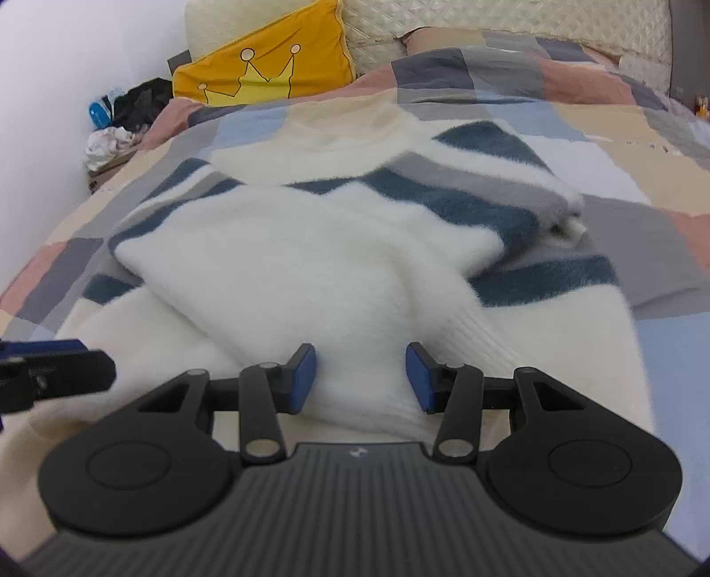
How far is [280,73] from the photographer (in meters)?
0.790

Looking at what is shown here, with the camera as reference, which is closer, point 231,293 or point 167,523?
point 167,523

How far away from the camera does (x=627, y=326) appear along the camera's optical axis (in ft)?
0.429

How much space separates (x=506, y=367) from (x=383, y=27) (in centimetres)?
104.0

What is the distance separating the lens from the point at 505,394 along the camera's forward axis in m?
0.085

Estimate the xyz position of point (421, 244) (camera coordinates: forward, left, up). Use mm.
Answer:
(180, -33, 17)

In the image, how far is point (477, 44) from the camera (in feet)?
2.221

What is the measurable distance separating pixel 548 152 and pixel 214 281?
420 millimetres

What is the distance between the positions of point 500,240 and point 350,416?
13.7 cm

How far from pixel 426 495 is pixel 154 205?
38.2 cm

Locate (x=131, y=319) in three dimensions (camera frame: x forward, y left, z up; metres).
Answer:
(0.192, 0.164, -0.031)

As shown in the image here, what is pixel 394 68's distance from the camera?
64.8 centimetres

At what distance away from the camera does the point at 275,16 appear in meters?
0.801

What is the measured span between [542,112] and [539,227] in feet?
1.553

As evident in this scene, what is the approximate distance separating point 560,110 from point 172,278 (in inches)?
27.21

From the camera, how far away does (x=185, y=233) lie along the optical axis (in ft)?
0.828

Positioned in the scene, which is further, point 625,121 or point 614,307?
point 625,121

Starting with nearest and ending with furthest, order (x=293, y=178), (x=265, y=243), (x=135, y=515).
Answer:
(x=135, y=515) < (x=265, y=243) < (x=293, y=178)

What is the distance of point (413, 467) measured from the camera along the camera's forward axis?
0.051m

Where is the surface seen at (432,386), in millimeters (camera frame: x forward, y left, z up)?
(95, -21, -34)

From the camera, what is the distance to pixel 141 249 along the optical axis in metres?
0.237

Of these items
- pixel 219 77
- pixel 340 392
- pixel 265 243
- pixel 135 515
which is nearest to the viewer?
pixel 135 515

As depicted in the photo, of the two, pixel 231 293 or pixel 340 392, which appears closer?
pixel 340 392
